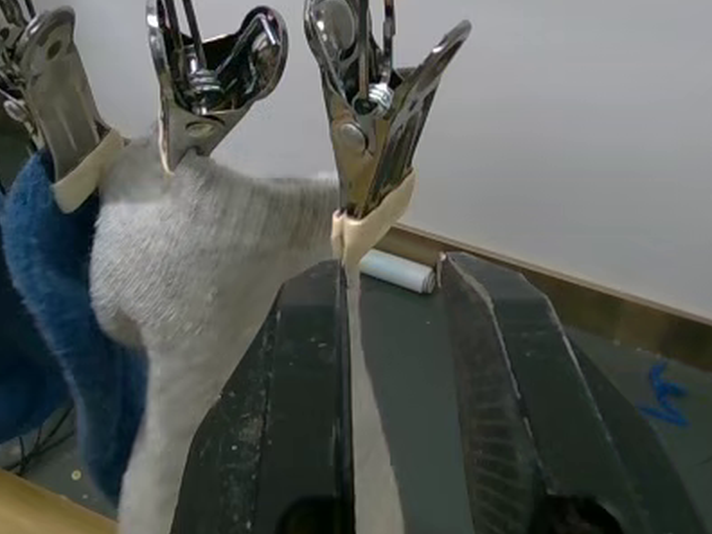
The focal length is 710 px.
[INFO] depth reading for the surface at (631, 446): 6.8 centimeters.
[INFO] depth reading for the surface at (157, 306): 15.8 centimeters.
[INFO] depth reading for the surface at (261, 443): 6.6 centimeters.
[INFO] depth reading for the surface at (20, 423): 30.5 centimeters.
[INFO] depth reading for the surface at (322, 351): 7.4 centimeters.
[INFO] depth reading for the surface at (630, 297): 108.1 centimeters.
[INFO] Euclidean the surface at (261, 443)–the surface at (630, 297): 110.0 centimeters.
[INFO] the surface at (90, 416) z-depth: 20.0 centimeters.
